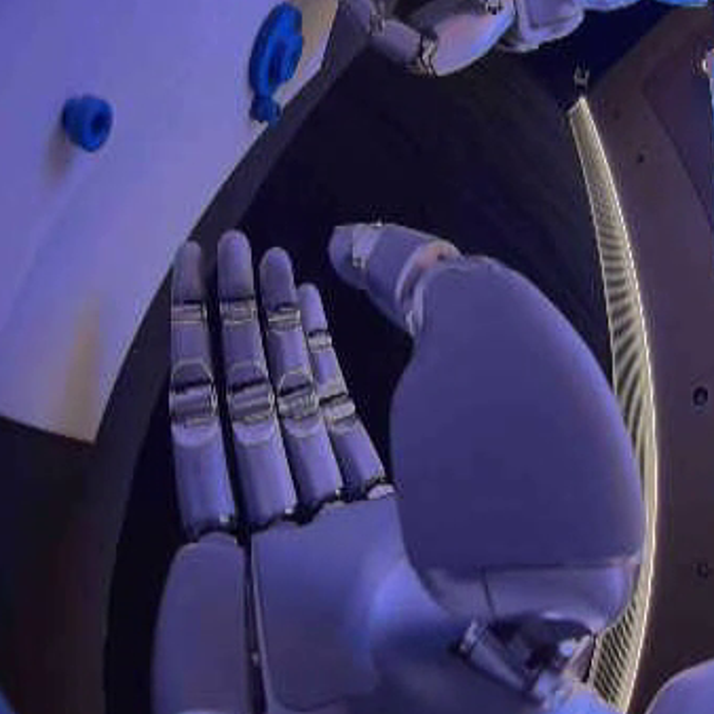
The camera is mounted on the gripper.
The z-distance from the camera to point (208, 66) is 11.6 cm.
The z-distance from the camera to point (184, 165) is 14.8 cm.
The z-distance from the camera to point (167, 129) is 11.5 cm.
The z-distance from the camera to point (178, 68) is 9.5 cm.
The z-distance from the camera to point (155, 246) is 15.5 cm.
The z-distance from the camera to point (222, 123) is 16.5 cm.
